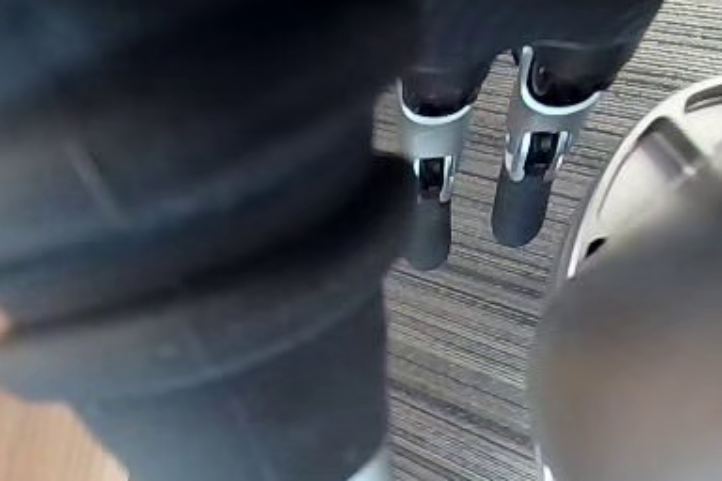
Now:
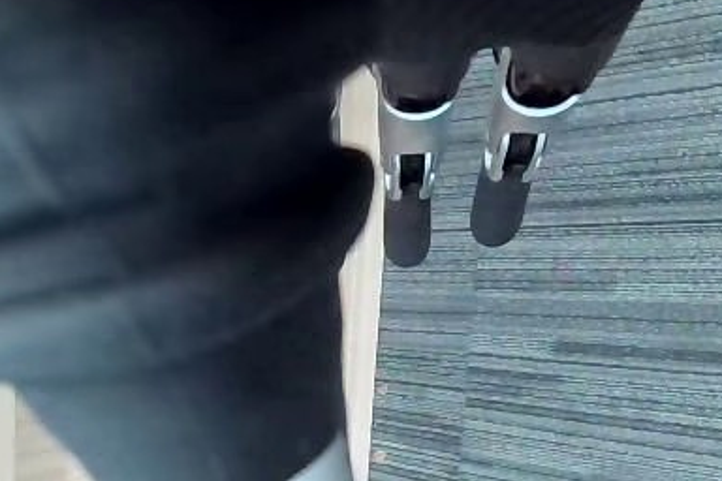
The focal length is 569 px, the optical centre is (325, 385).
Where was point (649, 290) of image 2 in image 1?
hidden
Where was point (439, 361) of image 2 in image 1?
hidden
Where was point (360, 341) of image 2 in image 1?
hidden
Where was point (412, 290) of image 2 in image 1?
hidden
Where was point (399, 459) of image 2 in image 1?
hidden
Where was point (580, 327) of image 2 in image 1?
hidden
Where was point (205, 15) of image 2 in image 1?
on the gripper
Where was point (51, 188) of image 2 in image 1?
on the gripper
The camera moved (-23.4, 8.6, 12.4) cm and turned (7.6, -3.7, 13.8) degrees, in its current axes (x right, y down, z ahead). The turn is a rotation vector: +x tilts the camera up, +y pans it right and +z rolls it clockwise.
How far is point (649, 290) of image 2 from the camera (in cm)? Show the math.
Match in image 1: hidden, so can't triangulate
Depth by eye ≈ 54.7 cm
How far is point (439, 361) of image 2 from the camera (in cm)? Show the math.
Match in image 1: hidden, so can't triangulate
Depth by eye ≈ 66.6 cm
